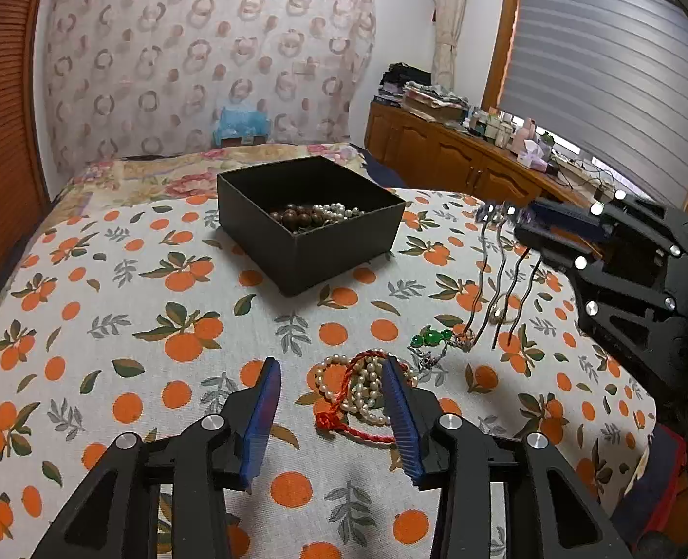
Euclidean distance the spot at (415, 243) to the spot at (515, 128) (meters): 1.752
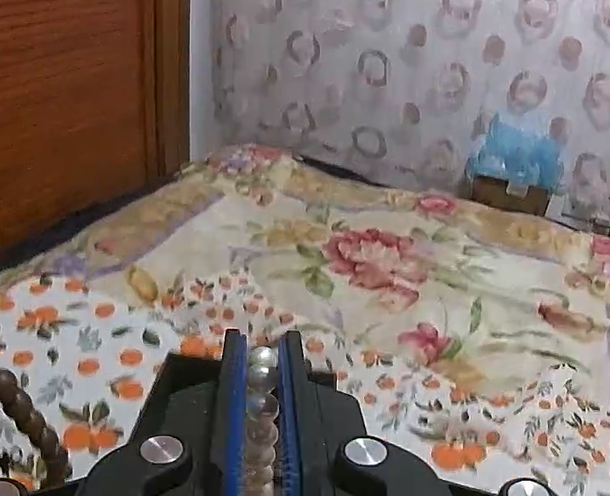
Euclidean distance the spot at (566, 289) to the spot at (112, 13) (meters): 1.280
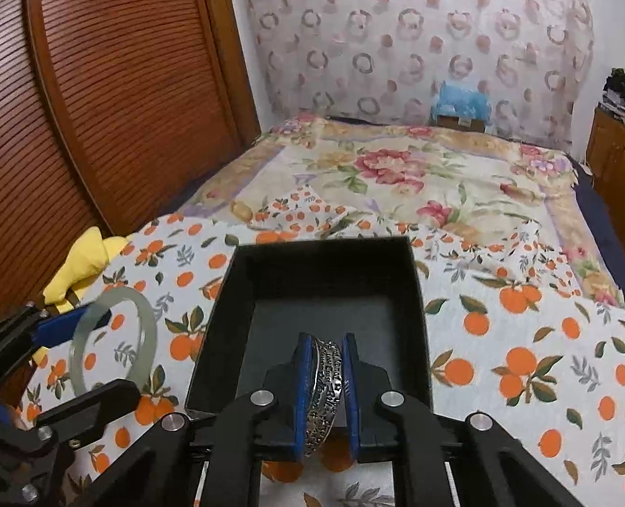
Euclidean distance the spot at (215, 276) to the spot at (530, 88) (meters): 1.998
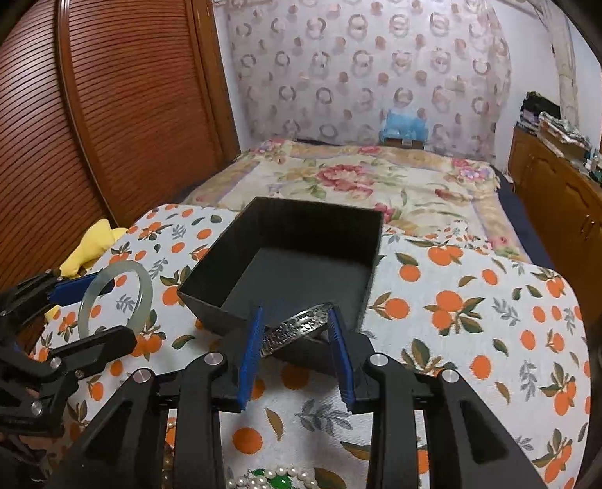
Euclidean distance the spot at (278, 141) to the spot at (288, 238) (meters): 1.252
